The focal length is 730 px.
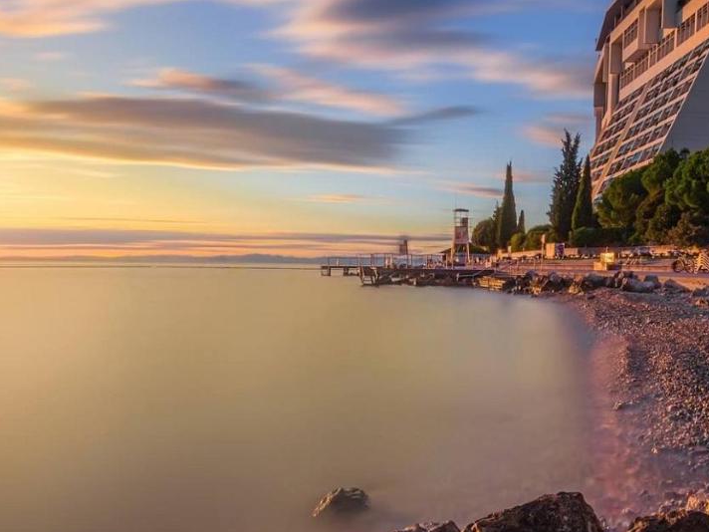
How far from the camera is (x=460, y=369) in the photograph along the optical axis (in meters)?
19.9

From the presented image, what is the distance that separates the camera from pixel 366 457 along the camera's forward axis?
11.2 meters

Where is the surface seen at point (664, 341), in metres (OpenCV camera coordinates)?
(7.59, 1.83, 18.99)

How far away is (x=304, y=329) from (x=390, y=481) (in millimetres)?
23476

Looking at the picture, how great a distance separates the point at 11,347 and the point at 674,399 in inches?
888

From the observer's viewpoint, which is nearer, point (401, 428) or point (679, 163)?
point (401, 428)

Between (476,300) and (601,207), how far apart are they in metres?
24.7

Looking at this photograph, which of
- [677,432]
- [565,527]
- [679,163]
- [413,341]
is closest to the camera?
[565,527]

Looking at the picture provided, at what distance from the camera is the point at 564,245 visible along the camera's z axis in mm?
67123

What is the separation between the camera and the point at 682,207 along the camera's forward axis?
4973 cm

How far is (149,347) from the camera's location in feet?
87.9

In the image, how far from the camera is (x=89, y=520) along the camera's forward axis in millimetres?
8776

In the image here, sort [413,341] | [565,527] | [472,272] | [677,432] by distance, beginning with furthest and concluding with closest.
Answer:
[472,272]
[413,341]
[677,432]
[565,527]

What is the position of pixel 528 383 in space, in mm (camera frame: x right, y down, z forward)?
(3825, 2593, 16910)

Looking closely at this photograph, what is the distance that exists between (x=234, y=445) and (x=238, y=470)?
1.57 metres

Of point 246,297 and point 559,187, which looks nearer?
point 246,297

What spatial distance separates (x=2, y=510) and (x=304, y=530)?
4.06m

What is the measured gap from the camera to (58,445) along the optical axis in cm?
1238

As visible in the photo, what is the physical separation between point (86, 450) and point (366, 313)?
97.6 feet

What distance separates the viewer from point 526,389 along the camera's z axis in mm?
16280

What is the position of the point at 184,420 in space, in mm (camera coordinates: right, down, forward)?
(-3352, 3035, 14225)

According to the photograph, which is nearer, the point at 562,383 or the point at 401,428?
the point at 401,428

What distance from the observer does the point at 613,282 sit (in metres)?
37.8
